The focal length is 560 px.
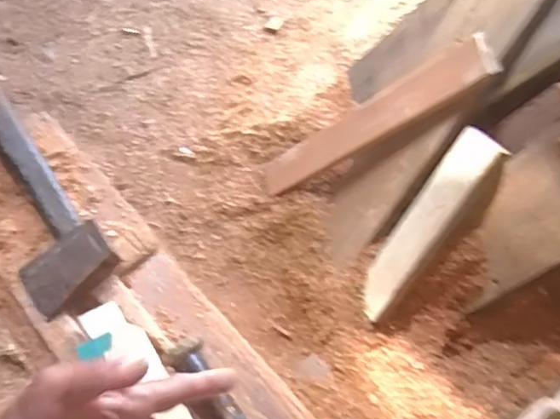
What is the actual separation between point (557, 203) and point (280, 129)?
72.3 cm

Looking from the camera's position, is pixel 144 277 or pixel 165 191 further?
pixel 165 191

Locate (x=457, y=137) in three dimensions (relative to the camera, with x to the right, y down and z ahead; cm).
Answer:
(34.2, -13.9, 111.3)

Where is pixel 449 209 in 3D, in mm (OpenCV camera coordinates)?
(322, 1, 1091)

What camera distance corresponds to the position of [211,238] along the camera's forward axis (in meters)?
1.426

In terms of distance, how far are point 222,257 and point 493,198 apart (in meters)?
0.649

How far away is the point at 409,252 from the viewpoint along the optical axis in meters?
1.147

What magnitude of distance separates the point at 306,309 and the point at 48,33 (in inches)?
46.89

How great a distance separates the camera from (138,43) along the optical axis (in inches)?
67.41

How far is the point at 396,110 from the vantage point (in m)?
1.205

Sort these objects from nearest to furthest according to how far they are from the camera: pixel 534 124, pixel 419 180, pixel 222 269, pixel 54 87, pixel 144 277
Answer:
pixel 144 277
pixel 534 124
pixel 419 180
pixel 222 269
pixel 54 87

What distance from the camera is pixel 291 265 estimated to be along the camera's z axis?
4.442 feet

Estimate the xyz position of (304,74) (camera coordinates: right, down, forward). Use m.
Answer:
(0.070, -0.389, 1.640)

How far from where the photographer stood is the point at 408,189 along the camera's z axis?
118.5cm

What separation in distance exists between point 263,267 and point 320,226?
0.171 metres

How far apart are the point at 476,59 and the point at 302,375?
0.720 meters

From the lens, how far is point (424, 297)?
116.4 centimetres

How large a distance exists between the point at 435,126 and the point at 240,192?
52.8 cm

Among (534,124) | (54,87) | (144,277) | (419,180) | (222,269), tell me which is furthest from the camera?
(54,87)

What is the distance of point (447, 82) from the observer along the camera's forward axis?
1116 millimetres

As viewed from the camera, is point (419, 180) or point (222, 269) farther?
point (222, 269)

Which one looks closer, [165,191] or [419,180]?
[419,180]

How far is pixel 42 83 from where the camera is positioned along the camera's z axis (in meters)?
1.677
